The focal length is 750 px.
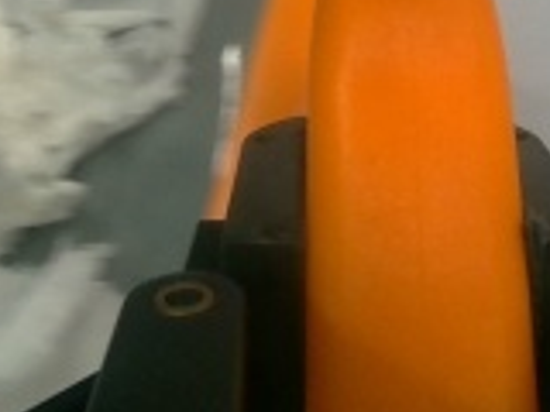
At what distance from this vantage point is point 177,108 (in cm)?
18.3

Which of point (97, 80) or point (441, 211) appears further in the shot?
point (97, 80)

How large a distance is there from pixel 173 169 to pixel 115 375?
4.69 inches

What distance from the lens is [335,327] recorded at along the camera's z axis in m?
0.08

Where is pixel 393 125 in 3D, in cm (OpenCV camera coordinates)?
(1.3, -0.9, 8.0)

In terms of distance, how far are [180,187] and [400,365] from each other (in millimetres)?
112

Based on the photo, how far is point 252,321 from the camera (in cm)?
8.0

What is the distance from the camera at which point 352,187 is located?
0.260 feet

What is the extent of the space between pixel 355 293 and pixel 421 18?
3.2 centimetres

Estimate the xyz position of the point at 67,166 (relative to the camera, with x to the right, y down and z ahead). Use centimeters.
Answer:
(-4.9, -1.0, 18.2)

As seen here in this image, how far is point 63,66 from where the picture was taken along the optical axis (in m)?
0.19

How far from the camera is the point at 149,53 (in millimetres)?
187

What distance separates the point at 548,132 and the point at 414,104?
8.7cm

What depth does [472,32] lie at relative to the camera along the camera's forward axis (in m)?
0.08

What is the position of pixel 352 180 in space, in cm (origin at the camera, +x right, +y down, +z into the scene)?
(0.8, -0.3, 8.0)

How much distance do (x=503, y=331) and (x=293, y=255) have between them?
0.02 metres

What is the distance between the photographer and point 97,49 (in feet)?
0.62

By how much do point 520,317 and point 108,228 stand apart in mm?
122

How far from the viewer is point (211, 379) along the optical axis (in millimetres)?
63

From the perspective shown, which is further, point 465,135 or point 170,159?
point 170,159

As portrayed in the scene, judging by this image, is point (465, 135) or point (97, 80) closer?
point (465, 135)
